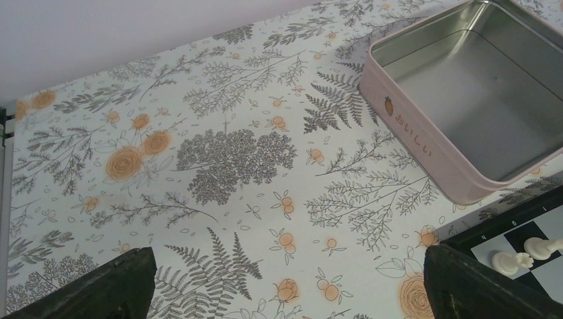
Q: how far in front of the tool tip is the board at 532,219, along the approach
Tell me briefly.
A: 5.3 inches forward.
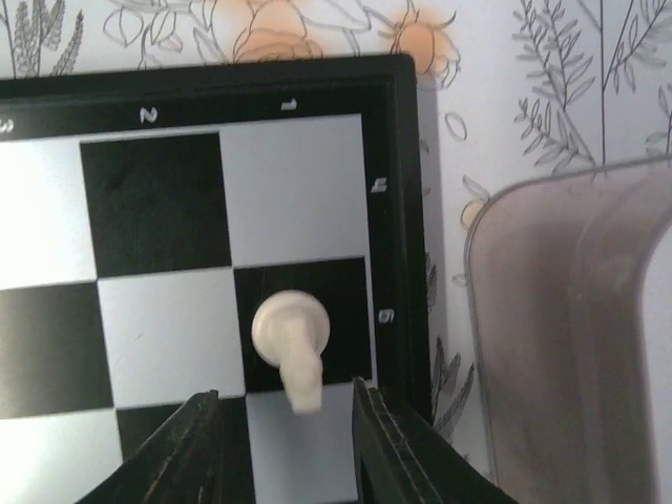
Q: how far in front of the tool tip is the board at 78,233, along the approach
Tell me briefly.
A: 0.9 inches forward.
